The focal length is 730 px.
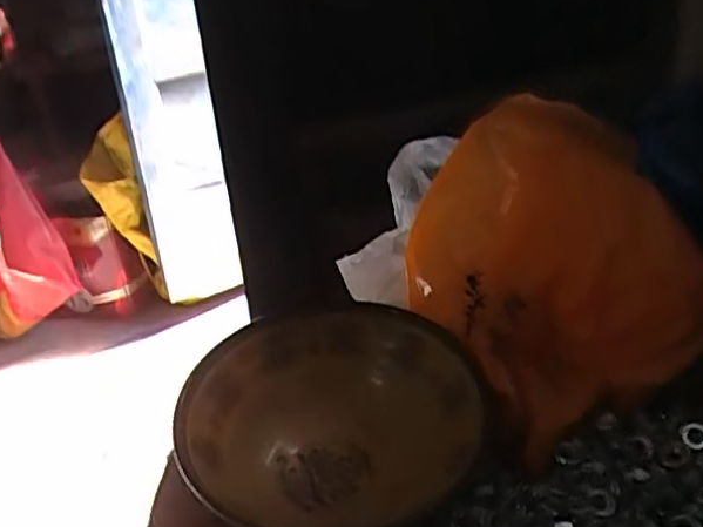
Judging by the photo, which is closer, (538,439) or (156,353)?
(538,439)

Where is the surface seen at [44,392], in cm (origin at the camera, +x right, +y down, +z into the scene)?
(-69.2, 29.1, 164.0)

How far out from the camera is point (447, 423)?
18.35 inches

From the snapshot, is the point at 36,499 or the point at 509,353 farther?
the point at 36,499

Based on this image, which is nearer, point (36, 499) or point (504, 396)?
point (504, 396)

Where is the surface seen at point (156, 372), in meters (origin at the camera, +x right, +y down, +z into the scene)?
(-0.448, 0.251, 1.677)

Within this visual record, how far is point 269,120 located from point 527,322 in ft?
0.909

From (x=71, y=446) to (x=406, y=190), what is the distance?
1477 millimetres

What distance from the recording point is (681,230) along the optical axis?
428mm

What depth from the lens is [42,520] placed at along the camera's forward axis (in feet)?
5.882

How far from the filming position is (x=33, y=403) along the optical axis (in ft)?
5.426

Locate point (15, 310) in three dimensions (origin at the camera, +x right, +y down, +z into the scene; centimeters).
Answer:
(-73.7, 10.3, 160.3)

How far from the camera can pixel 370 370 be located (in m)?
0.521

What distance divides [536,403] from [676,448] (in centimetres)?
8.8

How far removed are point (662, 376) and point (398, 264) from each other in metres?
0.196

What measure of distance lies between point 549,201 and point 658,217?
0.204ft

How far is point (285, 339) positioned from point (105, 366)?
4.103 feet

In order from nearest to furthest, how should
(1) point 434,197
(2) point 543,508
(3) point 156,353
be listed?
(2) point 543,508, (1) point 434,197, (3) point 156,353

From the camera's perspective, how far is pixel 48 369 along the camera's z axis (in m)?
1.611

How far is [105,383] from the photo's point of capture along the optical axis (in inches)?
65.37

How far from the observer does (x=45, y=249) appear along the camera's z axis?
5.205 feet

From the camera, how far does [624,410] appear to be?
1.524 feet

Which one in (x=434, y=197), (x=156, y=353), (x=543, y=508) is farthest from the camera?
(x=156, y=353)
